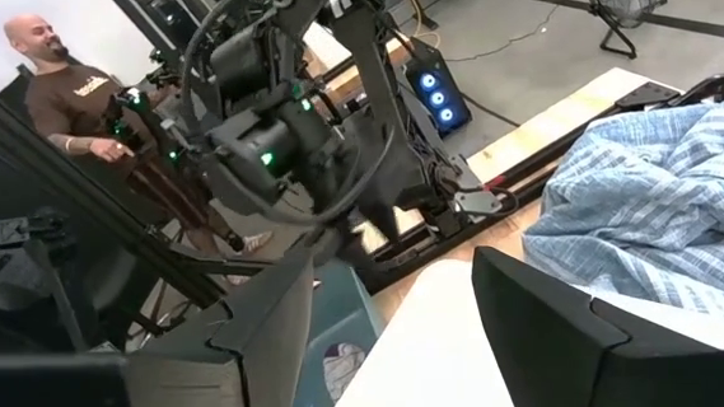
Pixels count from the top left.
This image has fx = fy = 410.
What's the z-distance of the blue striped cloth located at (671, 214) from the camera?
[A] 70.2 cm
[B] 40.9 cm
B
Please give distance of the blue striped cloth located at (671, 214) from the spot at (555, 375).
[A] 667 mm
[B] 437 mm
B
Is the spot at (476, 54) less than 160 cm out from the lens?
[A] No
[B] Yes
A
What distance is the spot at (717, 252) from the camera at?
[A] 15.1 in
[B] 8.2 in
A
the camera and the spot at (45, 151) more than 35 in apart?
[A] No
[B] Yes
A
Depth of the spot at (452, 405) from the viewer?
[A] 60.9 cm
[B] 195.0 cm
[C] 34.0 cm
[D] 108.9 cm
C
